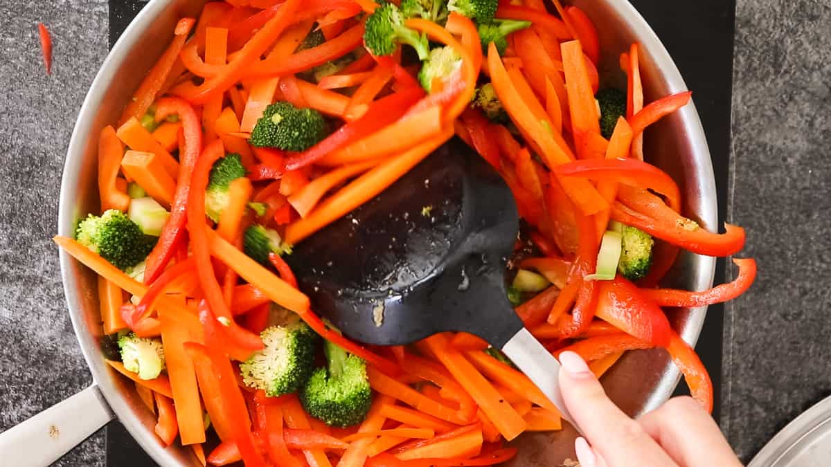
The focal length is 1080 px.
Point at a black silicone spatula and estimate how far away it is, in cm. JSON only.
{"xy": [427, 263], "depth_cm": 45.4}
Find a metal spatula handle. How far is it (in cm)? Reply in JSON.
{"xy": [537, 367], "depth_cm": 44.5}
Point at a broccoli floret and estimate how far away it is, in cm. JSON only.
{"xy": [338, 389], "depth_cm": 47.7}
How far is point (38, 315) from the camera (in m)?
0.560
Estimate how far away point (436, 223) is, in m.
0.457
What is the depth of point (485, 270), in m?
0.455
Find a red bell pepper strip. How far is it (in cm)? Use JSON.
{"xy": [203, 259], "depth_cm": 45.3}
